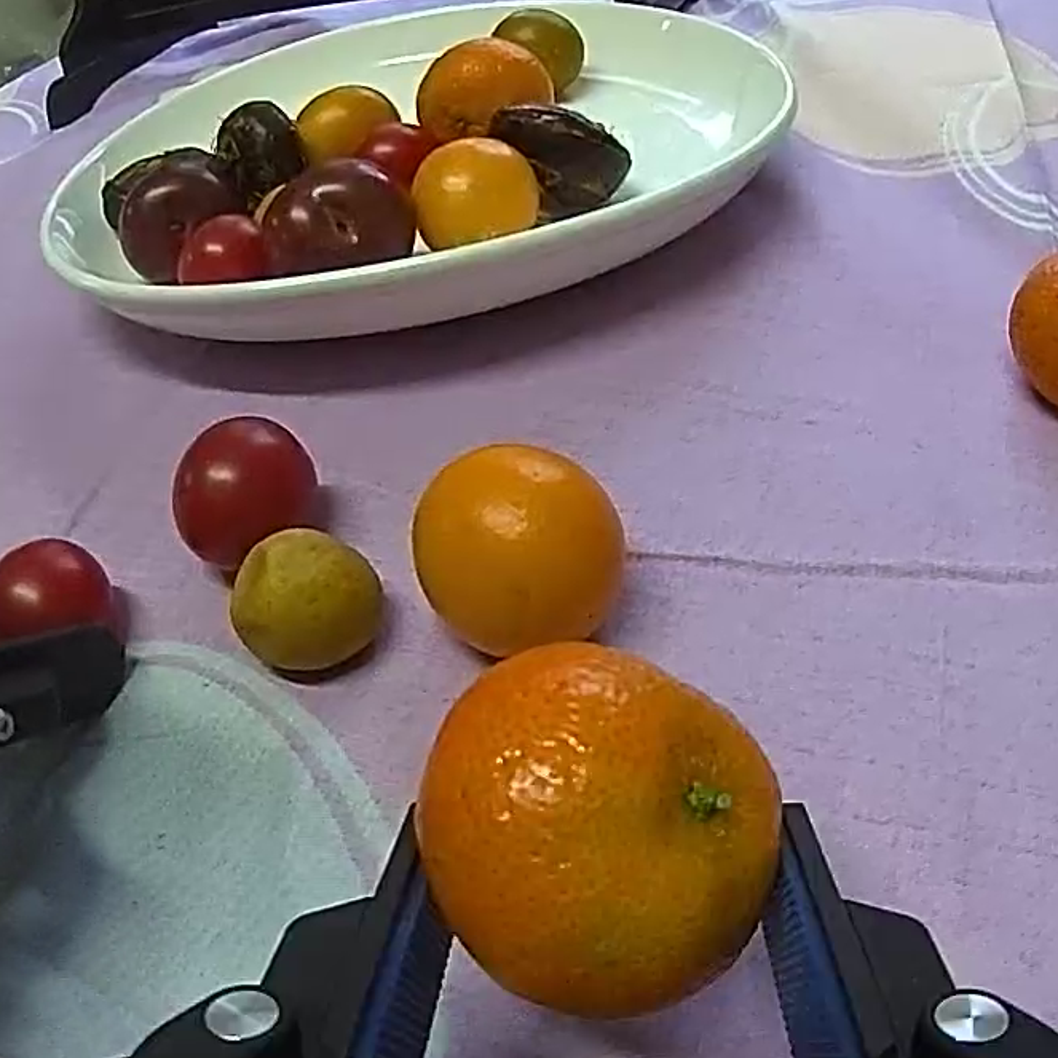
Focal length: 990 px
1. In a y-up frame laid over the photo, is the y component of the offset vector from the orange at (600, 817) toward the small red tomato at (246, 479) negative or positive?
positive
2. Were both items moved onto the same ray from the camera without changing their distances, which would be the occluded one, the orange at (600, 817) or the small red tomato at (246, 479)?
the small red tomato
3. To shift a digital zoom from framing the orange at (600, 817) to framing the small red tomato at (246, 479), which horizontal direction must the view pan in the image, right or left?
left
4. Which direction, right or left, would a camera pan that heads away from the plate at (698, 96)?
left
5. If the goal is to get the small red tomato at (246, 479) nearer the photo's vertical midline, should I tap its right or left side?
left
